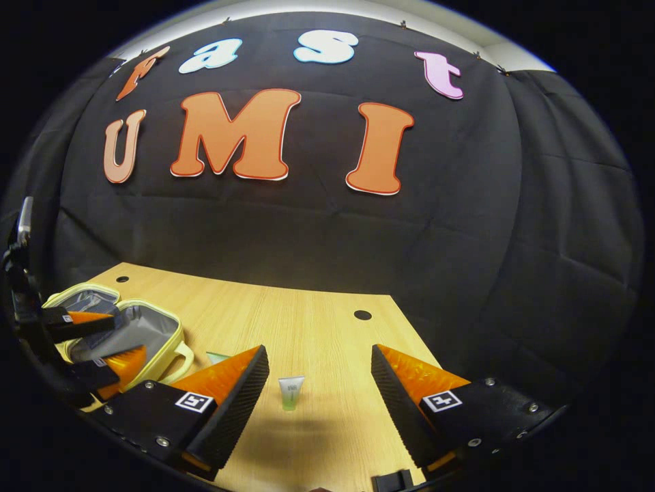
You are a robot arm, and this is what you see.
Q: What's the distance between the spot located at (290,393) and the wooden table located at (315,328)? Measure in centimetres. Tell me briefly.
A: It comes to 25.3 centimetres.
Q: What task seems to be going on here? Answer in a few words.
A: Probably packing small items into a bag
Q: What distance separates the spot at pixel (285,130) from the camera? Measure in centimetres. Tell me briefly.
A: 50.8 centimetres.
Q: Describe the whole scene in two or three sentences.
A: A fisheye view shows a gripper with black and orange fingers above a light wood-coloured table, where a small white and green tube stands near an open bag with yellow-green trim. Another gripper is partly visible at the left, by the bag. Behind the table hangs a black curtain with large colourful letters reading "Fast UMI".
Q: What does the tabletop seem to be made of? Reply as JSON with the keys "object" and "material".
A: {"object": "tabletop", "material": "wood or wood-look laminate"}
